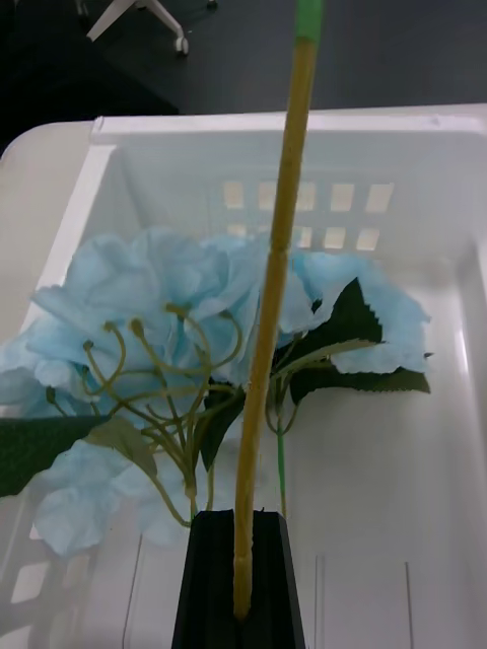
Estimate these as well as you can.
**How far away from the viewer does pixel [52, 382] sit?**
Somewhere near 7.0 inches.

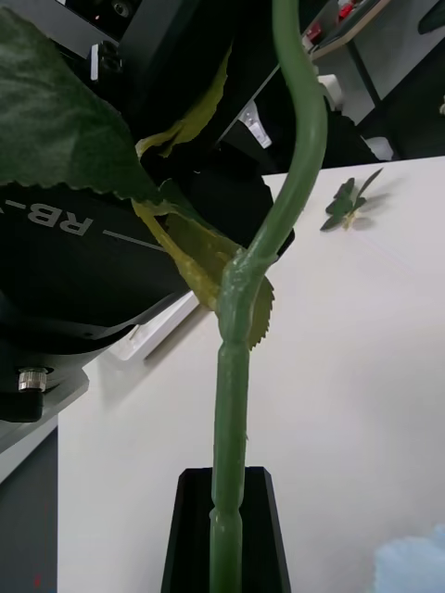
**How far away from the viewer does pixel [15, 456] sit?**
Somewhere near 101.6 inches.

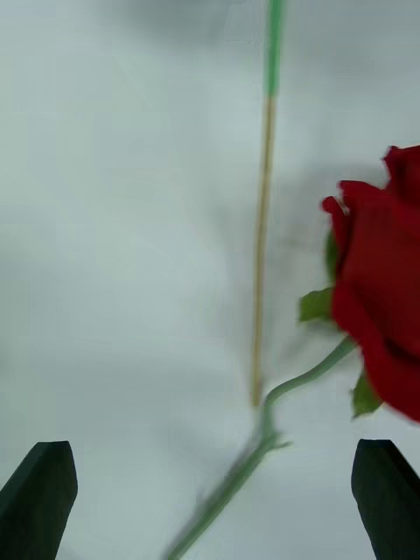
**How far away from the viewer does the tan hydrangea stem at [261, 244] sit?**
Somewhere near 6.2 inches.

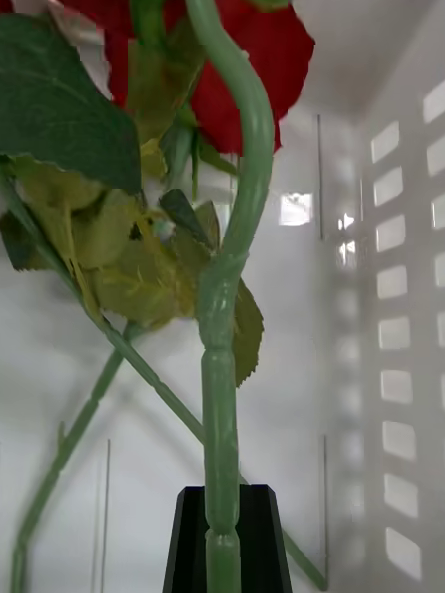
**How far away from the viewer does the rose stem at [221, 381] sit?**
Somewhere near 3.2 inches.

